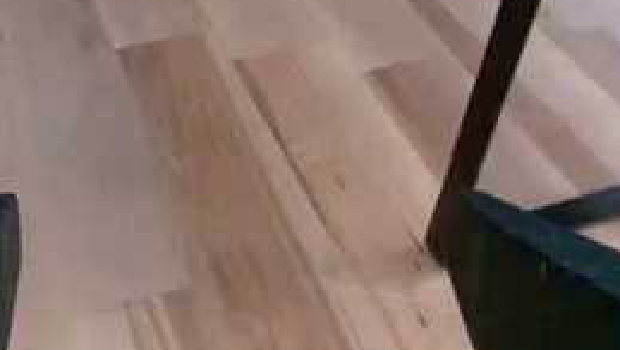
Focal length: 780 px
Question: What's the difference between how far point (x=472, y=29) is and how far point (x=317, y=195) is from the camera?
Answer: about 7.3 centimetres

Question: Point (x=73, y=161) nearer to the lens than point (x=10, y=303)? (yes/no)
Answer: no

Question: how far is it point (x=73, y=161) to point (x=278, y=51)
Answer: about 10.1 centimetres

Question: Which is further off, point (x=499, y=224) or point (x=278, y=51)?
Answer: point (x=278, y=51)

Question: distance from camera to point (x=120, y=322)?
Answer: about 23.2 centimetres

